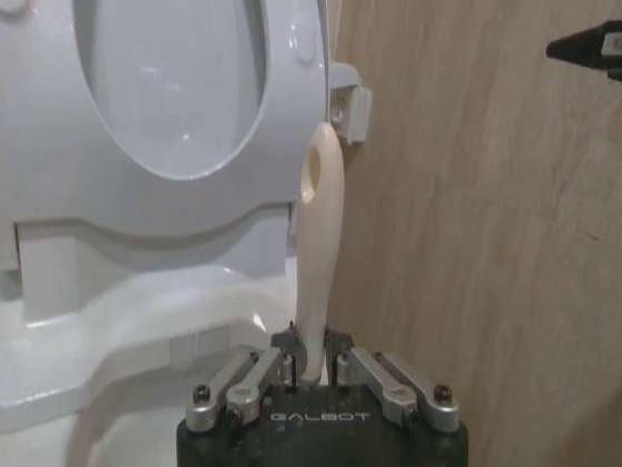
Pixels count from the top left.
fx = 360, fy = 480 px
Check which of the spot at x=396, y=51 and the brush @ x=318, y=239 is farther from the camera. The spot at x=396, y=51
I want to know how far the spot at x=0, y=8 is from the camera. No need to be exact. Approx. 294 mm
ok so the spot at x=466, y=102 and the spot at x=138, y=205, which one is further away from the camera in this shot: The spot at x=466, y=102
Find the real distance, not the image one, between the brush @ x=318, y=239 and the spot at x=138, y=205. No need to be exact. Approx. 287 mm
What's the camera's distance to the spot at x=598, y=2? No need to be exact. Approx. 500 mm
